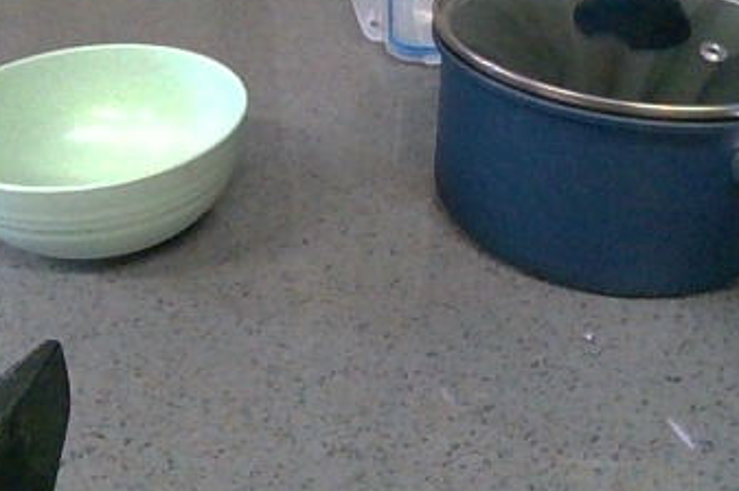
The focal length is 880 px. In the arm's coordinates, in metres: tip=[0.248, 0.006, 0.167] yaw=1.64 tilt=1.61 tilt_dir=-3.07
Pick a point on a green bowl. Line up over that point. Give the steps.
Green bowl: pixel (84, 150)
Spot straight below the gripper: below the picture
Error right in the picture ≈ -0.133 m
Error up in the picture ≈ 0.294 m
Picture right, in the arm's axes = (cos(yaw), sin(yaw)) = (cos(1.64), sin(1.64)) = (-0.069, 0.998)
Picture up, in the arm's axes = (-sin(yaw), cos(yaw)) = (-0.998, -0.069)
Move = error right × picture right + error up × picture up = -0.133 × (-0.069, 0.998) + 0.294 × (-0.998, -0.069) = (-0.284, -0.153) m
New position = tip + move = (0.248, 0.006) + (-0.284, -0.153) = (-0.036, -0.147) m
Length of the move = √((-0.284)² + (-0.153)²) = 0.323 m
Already lined up (within 0.02 m)? 0.323 ≥ 0.02, so no
